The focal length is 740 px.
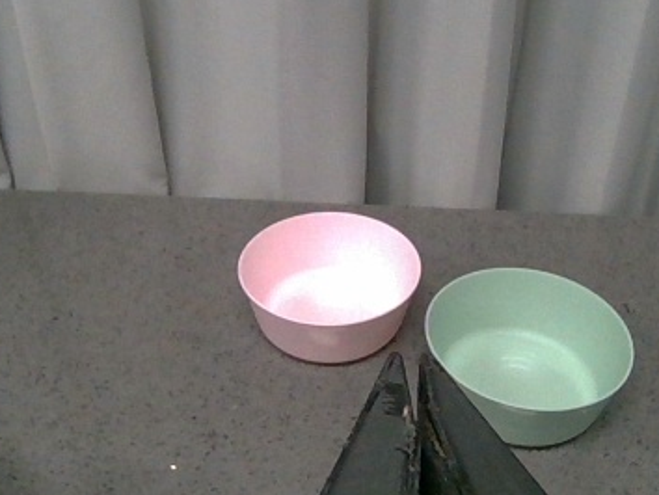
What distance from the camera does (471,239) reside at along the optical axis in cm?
59.5

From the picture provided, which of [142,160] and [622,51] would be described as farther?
[142,160]

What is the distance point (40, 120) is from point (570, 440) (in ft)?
1.52

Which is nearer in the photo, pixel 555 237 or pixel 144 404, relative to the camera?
pixel 144 404

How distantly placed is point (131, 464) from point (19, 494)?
0.193ft

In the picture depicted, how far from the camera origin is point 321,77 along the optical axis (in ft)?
1.86

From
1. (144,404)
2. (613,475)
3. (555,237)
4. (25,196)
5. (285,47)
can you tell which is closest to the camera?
(613,475)

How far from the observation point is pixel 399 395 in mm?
90

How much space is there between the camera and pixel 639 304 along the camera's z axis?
0.53m

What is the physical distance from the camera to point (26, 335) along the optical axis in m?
0.50

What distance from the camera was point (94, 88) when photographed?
583 mm

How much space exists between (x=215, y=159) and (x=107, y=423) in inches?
10.54

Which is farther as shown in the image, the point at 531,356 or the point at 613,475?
the point at 531,356

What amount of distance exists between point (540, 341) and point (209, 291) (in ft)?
0.76

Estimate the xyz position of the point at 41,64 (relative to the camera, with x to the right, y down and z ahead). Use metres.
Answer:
(-0.223, -0.142, 0.565)

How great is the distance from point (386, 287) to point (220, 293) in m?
0.12

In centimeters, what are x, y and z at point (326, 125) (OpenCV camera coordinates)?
(-0.3, -9.9, 59.4)

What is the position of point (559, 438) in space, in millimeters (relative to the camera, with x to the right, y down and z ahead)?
(127, 105, 414)

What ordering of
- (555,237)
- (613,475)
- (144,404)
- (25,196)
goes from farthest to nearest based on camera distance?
(25,196)
(555,237)
(144,404)
(613,475)

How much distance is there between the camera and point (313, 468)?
41.4 centimetres

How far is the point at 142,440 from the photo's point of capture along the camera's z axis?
43.0 cm

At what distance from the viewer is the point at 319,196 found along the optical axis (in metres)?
0.64

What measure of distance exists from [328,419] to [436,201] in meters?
0.26
